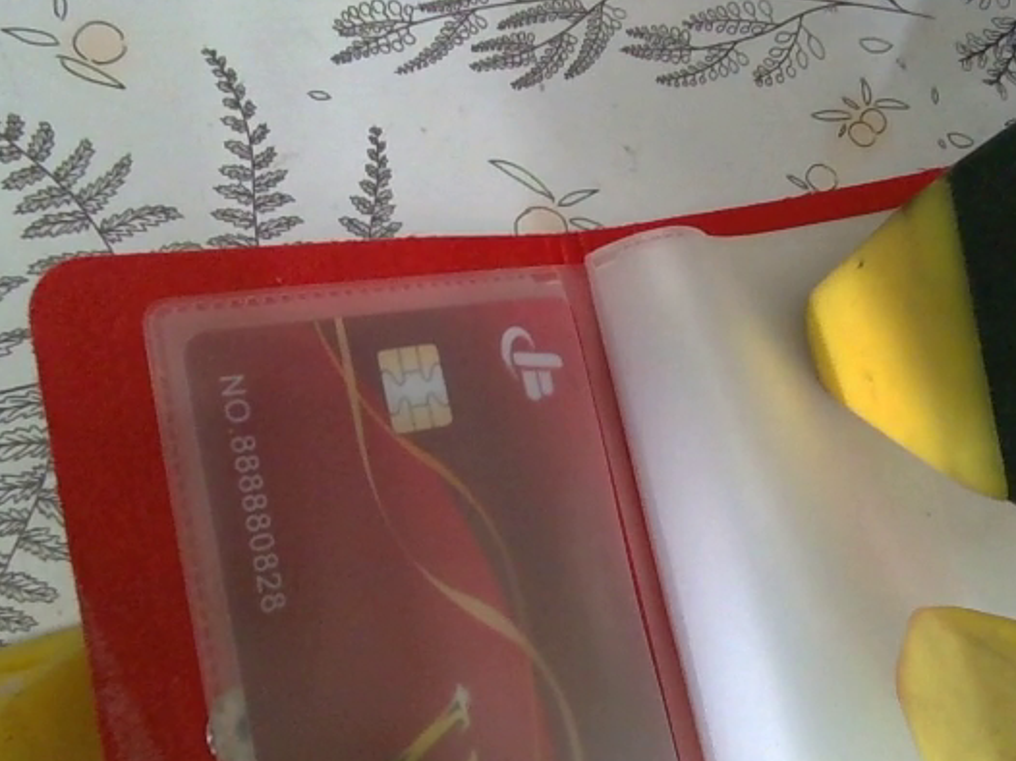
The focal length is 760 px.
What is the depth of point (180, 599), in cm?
9.2
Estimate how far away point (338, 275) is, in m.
0.11
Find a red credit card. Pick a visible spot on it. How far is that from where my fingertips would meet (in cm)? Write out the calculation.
Where the fingertips would meet: at (523, 653), depth ~ 9.4 cm
Red credit card: at (396, 474), depth ~ 10.2 cm
Ahead = object depth - fingertip depth = 10.2 - 9.4 = 0.8 cm
Right of the fingertips ~ -1.7 cm
Down from the fingertips ~ -2.1 cm
Total distance = sqrt(ahead**2 + right**2 + down**2) = sqrt(0.8**2 + (-1.7)**2 + (-2.1)**2) = 2.8 cm
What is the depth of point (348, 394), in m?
0.10
